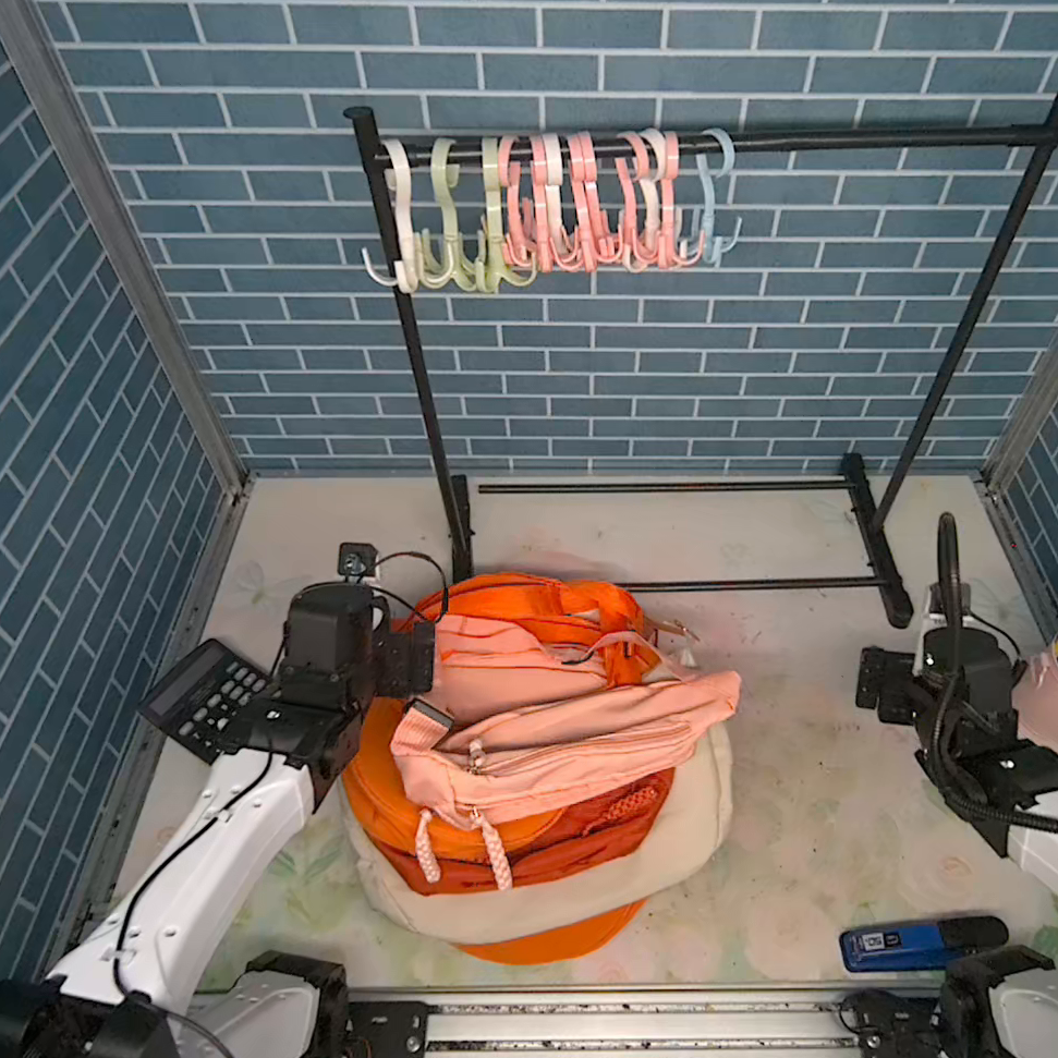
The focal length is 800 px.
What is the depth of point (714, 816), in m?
0.776
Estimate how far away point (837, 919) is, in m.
0.834
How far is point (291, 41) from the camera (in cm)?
80.8
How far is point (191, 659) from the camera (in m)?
0.976
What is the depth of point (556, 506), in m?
1.208
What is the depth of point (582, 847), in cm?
72.8
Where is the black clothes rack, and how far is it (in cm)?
(871, 523), 114.4 cm
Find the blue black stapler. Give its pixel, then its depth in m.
(911, 940), 0.774 m
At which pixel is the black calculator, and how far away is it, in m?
(206, 697), 0.964 m
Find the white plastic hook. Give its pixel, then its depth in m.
(403, 277), 0.722 m
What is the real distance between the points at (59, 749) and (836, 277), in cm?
105.3
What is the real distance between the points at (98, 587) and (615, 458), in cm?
71.5
